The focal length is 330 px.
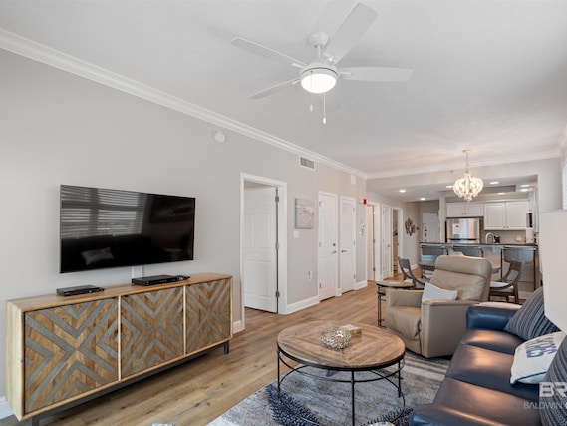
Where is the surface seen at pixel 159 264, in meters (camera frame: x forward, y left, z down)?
(3.31, 1.25, 0.52)

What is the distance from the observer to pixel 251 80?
2962 mm

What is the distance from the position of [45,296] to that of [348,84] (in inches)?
119

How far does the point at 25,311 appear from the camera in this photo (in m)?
2.07

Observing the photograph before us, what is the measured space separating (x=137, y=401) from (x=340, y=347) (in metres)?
1.63

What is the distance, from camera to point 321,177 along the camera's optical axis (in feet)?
19.5

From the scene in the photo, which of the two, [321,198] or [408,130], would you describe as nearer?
[408,130]

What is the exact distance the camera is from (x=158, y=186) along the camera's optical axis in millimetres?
3321

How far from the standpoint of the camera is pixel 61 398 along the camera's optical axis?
87.2 inches

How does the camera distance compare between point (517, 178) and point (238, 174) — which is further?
point (517, 178)

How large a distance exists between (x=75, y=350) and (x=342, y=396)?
6.57ft

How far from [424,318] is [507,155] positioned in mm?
4043

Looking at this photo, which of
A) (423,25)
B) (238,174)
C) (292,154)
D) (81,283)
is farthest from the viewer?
(292,154)

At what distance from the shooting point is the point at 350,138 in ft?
15.4

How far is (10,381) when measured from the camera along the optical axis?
86.4 inches

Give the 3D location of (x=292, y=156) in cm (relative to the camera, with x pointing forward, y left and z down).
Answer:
(523, -15, -91)

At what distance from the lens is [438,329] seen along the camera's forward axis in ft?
10.5

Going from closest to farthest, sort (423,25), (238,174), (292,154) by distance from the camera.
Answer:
(423,25) < (238,174) < (292,154)

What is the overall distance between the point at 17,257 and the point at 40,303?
0.48 meters

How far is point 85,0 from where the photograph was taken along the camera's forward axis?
6.49 ft

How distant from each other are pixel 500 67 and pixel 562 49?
1.30 feet

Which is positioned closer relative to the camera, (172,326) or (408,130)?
(172,326)

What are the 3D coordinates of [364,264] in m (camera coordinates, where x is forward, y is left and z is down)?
(7.57, -1.88, 1.21)
